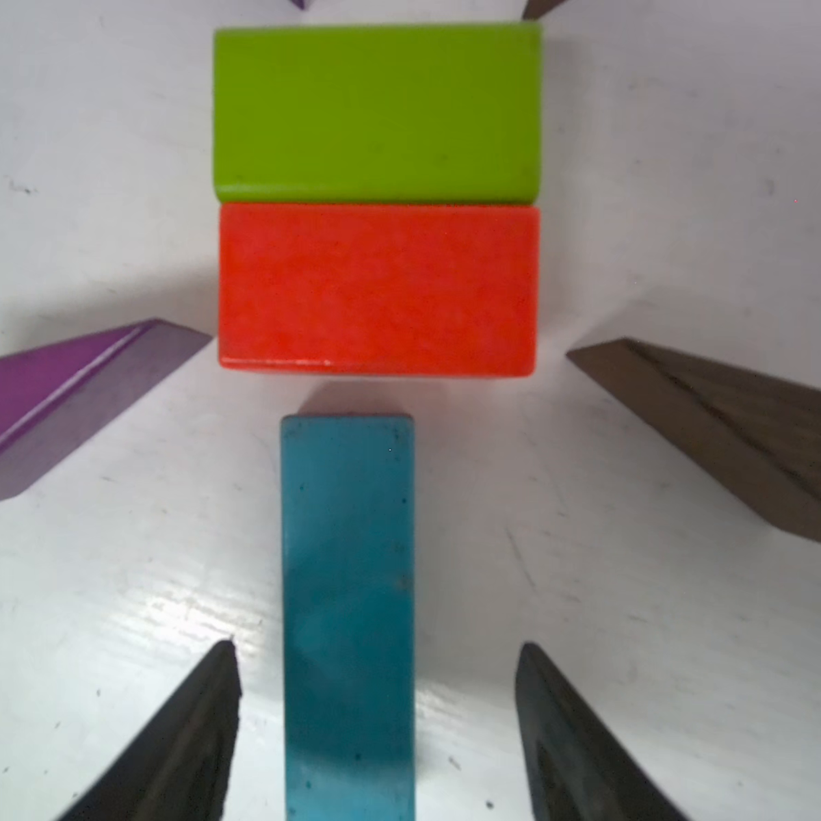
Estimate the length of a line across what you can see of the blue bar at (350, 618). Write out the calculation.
Real size ~ 2.9 cm
Opposite edges: (283, 618), (414, 618)
Size in pixels = 414 - 283 = 131 px
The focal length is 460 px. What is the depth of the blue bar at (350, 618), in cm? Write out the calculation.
Depth = focal length * real size / size in pixels = 460 * 2.9 / 131 = 10.2 cm
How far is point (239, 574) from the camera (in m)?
0.12
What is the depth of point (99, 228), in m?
0.12
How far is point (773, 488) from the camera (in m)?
0.10
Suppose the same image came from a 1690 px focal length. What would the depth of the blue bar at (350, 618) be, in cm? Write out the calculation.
Depth = focal length * real size / size in pixels = 1690 * 2.9 / 131 = 37.4 cm
